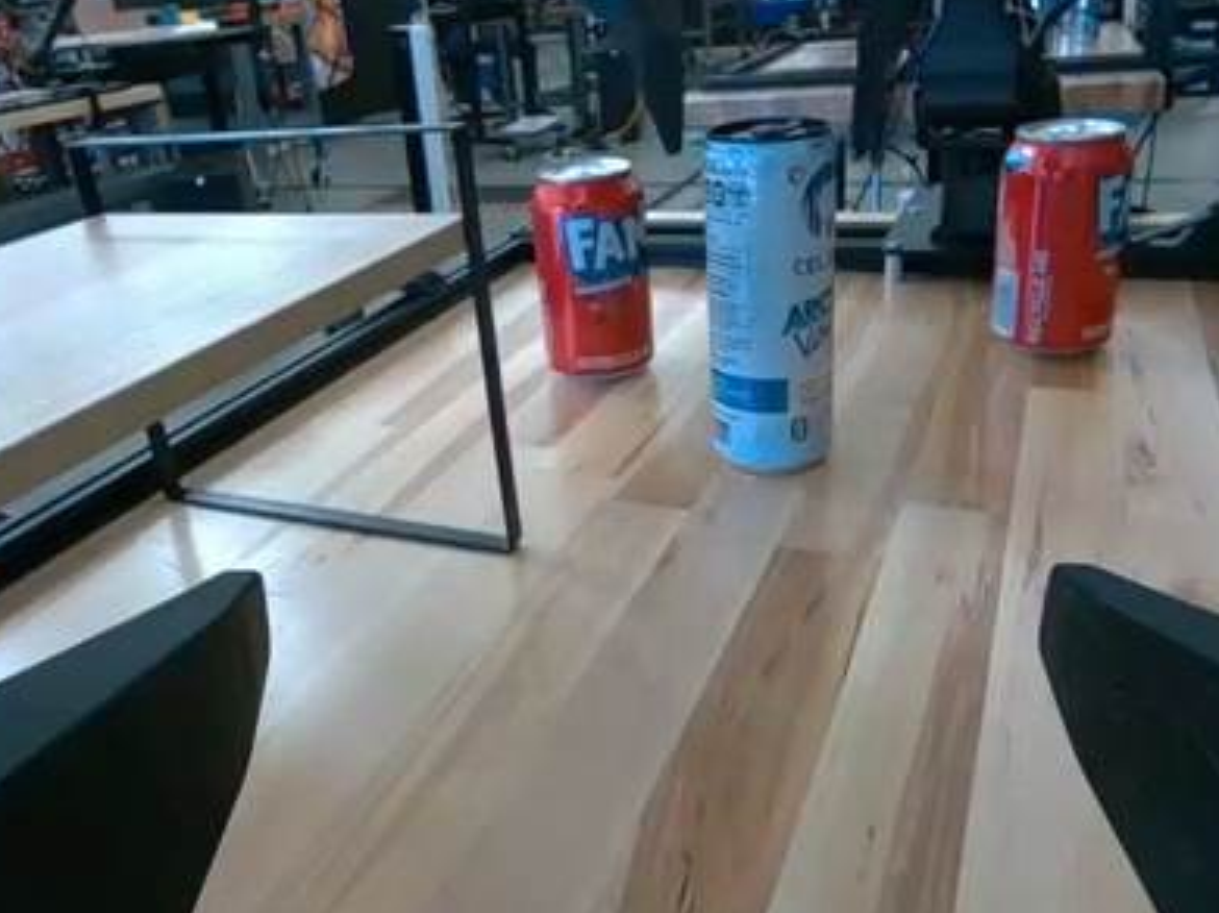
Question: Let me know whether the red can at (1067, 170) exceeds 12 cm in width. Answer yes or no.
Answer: no

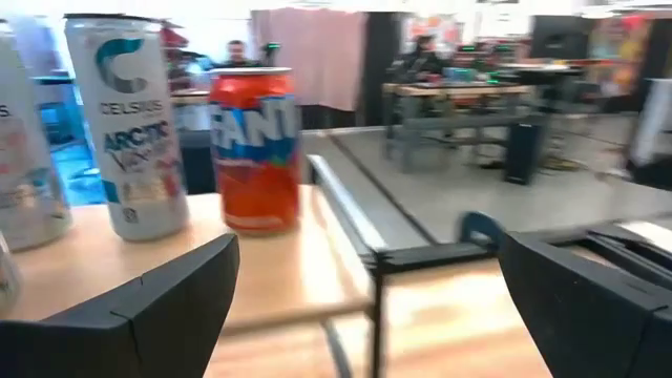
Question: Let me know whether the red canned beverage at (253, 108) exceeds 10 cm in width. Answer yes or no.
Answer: no

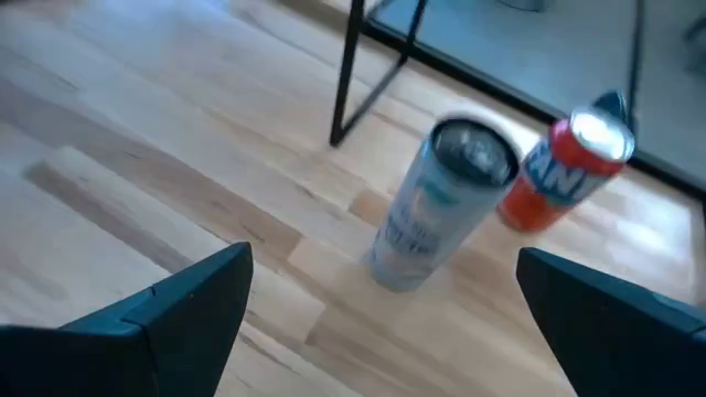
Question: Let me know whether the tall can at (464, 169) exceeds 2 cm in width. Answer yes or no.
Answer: yes

